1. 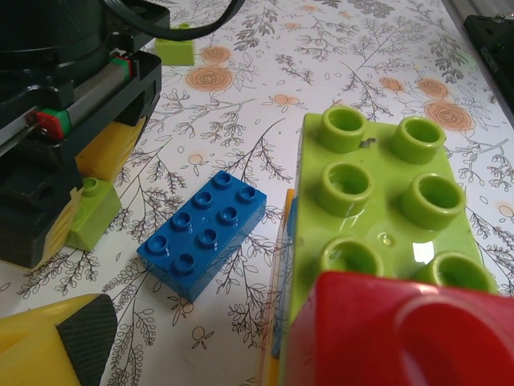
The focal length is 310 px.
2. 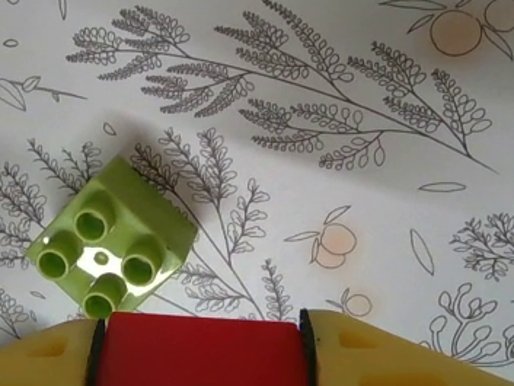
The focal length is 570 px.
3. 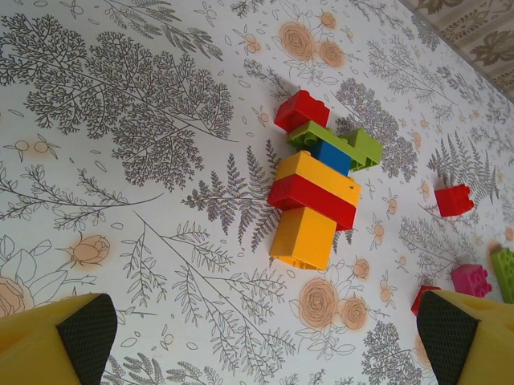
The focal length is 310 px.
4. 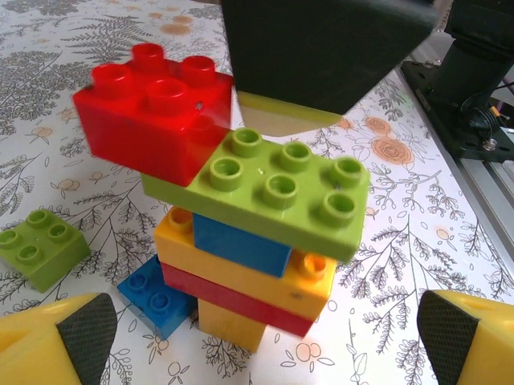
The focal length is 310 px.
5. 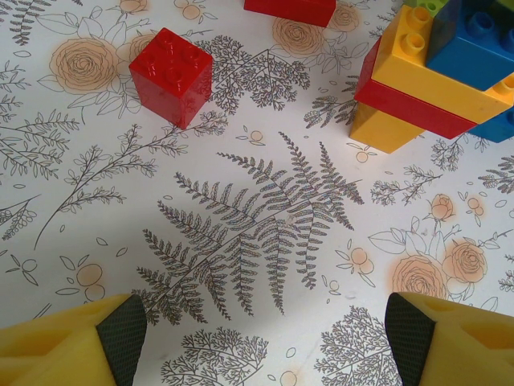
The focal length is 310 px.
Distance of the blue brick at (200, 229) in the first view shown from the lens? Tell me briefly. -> Depth: 15.1 cm.
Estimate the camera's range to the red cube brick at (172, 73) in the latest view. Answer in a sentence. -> It's 16.2 cm away.
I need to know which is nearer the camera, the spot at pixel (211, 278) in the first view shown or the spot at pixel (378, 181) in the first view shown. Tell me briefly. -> the spot at pixel (378, 181) in the first view shown
